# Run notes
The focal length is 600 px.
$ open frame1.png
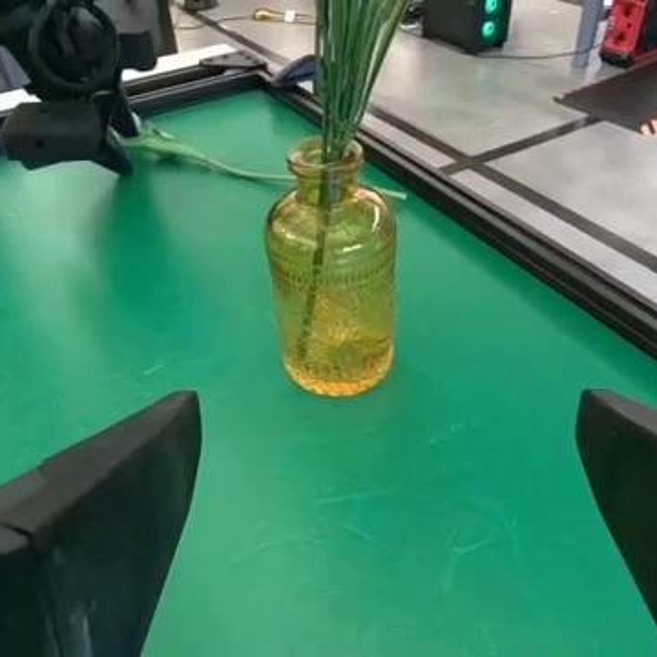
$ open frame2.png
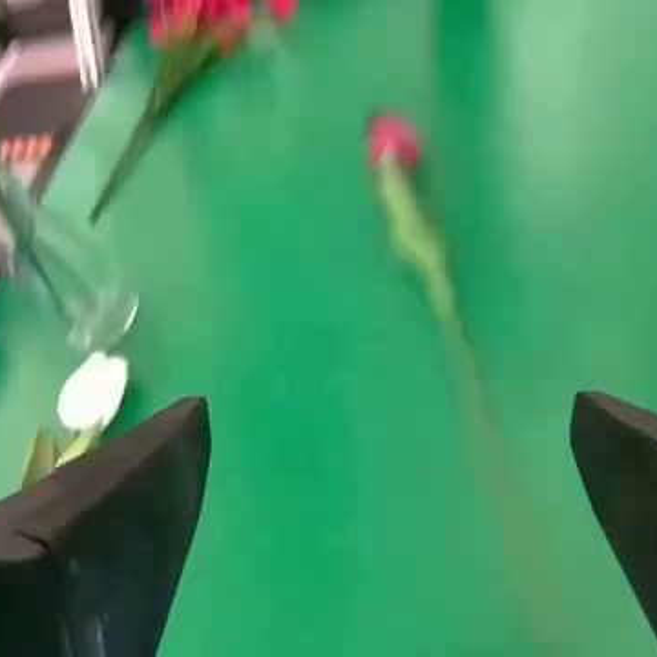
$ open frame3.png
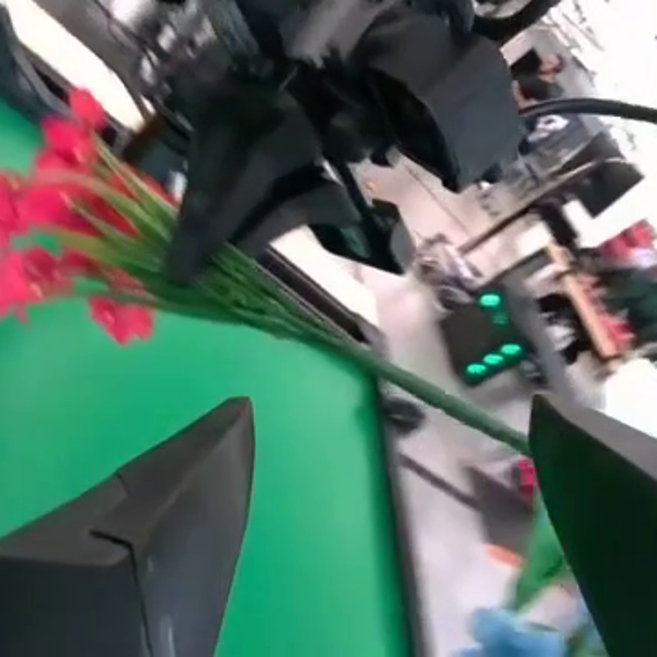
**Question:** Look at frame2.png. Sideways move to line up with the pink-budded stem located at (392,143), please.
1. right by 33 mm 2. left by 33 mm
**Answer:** 1

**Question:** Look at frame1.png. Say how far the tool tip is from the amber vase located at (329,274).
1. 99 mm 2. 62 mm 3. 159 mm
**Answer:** 3

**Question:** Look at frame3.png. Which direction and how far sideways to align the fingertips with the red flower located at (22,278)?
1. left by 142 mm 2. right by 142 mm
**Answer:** 1

